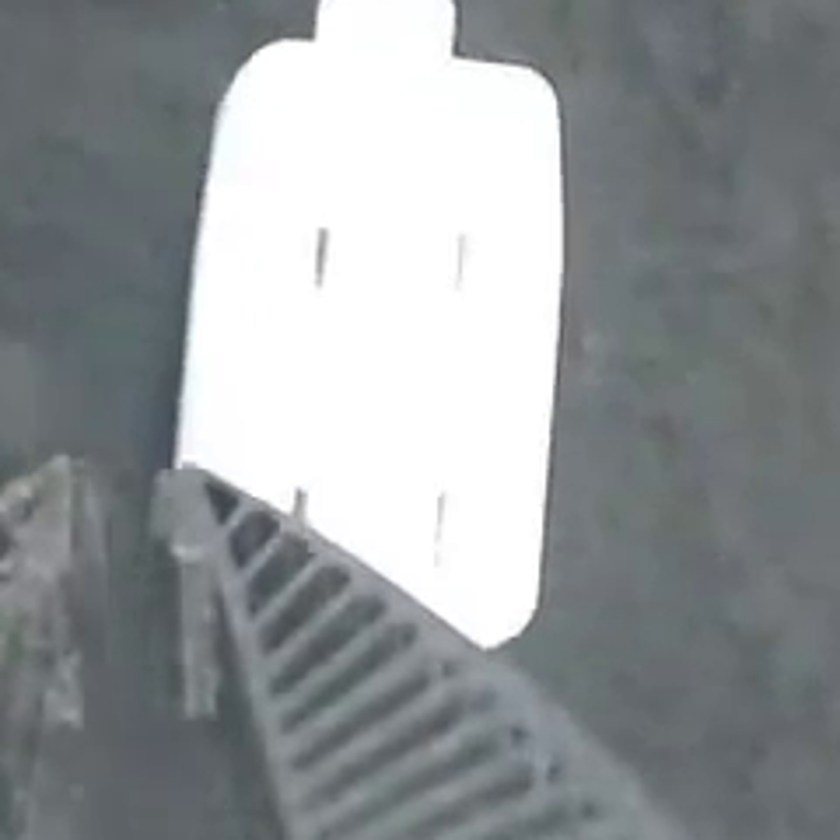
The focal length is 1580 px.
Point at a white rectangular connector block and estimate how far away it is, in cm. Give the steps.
Location: (379, 225)
Edges: (192, 295), (559, 323)
Size in the image = sqrt((559 - 192)^2 + (323 - 295)^2) = 368 px
Actual size: about 3.5 cm
Distance from the camera = focal length * actual size / size in the image = 1580 * 3.5 / 368 = 15.0 cm
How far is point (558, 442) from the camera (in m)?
0.15
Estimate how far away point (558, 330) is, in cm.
15.3
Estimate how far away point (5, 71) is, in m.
0.15
